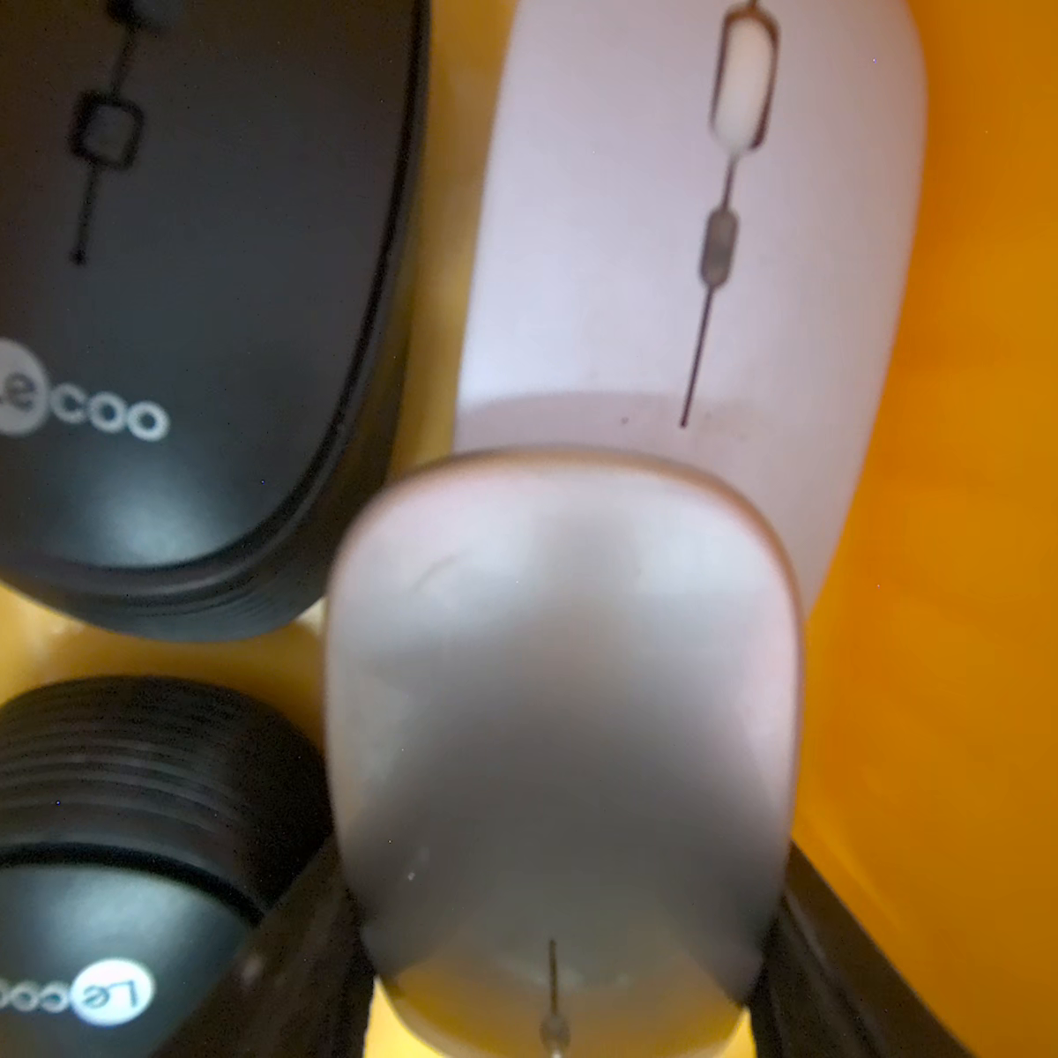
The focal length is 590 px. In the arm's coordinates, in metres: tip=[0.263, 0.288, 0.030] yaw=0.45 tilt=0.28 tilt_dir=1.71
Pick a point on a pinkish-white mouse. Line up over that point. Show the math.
Pinkish-white mouse: pixel (688, 227)
Where the gripper would land: (578, 866)
Error right in the image ≈ 0.013 m
Error up in the image ≈ 0.088 m
Image right, in the arm's axes = (cos(yaw), sin(yaw)) = (cos(0.45), sin(0.45)) = (0.900, 0.435)
Image up, in the arm's axes = (-sin(yaw), cos(yaw)) = (-0.435, 0.900)
Move = error right × image right + error up × image up = 0.013 × (0.900, 0.435) + 0.088 × (-0.435, 0.900) = (-0.027, 0.085) m
Target = tip + move = (0.263, 0.288) + (-0.027, 0.085) = (0.236, 0.373) m
Length of the move = √((-0.027)² + 0.085²) = 0.089 m
Lined up before moving (within 0.02 m)? 0.089 ≥ 0.02, so no
